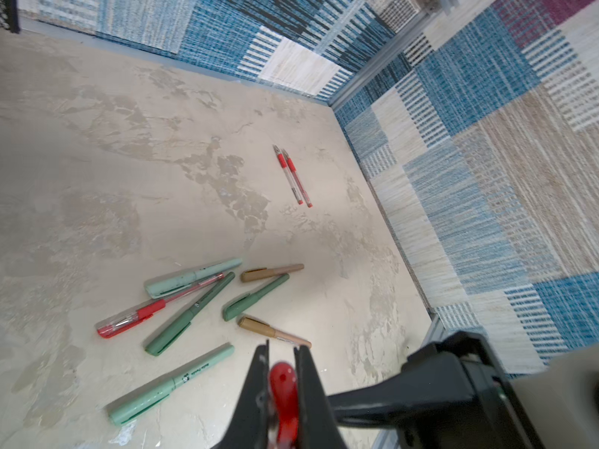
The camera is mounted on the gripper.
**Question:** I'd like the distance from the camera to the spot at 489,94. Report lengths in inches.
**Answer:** 25.6 in

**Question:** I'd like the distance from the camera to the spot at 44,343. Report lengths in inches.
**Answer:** 8.6 in

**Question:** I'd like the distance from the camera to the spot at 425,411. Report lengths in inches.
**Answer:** 5.5 in

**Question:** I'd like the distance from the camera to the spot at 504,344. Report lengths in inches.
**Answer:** 28.7 in

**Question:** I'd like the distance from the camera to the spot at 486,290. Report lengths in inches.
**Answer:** 28.8 in

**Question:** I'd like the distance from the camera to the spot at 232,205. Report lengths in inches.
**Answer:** 16.5 in

